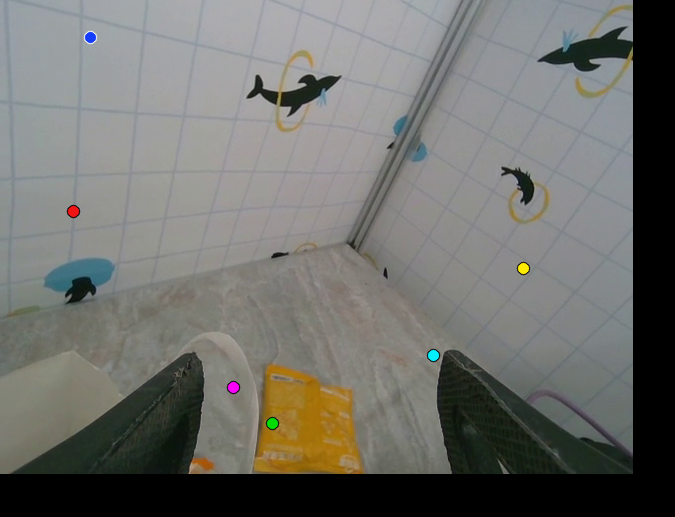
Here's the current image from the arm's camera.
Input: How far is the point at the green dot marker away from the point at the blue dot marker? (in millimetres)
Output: 478 mm.
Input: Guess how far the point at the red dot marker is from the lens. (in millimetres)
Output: 490 mm.
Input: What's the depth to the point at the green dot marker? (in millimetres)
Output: 478 mm.
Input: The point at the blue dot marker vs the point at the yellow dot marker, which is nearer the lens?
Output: The point at the blue dot marker.
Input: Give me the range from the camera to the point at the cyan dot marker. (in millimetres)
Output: 728 mm.
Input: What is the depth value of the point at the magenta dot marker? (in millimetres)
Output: 523 mm.
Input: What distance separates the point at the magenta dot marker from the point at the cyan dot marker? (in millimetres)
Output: 391 mm.
